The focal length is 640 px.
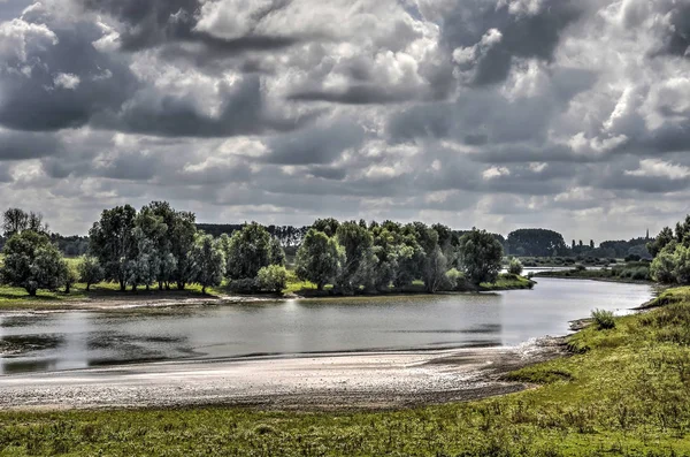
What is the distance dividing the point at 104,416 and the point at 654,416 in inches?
1021

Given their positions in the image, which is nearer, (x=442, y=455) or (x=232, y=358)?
(x=442, y=455)

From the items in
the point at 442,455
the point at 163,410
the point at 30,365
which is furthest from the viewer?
the point at 30,365

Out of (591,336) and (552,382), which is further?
(591,336)

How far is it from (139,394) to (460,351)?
106ft

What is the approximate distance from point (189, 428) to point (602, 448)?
17.2m

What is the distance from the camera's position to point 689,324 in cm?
5094

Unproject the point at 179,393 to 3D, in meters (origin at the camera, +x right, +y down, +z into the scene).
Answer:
(-10.38, 10.34, 40.06)

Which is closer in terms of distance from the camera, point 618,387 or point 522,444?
point 522,444

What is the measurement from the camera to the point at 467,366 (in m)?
50.7

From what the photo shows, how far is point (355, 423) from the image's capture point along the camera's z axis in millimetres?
29219

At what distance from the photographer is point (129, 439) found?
26.6 metres

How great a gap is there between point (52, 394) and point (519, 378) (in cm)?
3023

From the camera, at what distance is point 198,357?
194 feet

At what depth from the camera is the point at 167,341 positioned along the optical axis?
7081 cm

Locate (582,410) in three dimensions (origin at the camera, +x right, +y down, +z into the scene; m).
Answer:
(11.38, 8.71, 30.53)

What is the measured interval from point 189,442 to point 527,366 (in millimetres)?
30574

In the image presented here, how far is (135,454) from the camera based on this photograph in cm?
2452

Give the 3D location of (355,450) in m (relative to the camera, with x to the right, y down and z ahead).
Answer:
(0.42, 8.54, 24.52)

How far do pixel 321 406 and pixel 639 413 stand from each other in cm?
1601

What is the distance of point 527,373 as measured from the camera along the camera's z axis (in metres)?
43.5

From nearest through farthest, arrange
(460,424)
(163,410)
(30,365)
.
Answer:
(460,424) → (163,410) → (30,365)

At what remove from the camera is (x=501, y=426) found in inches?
1094
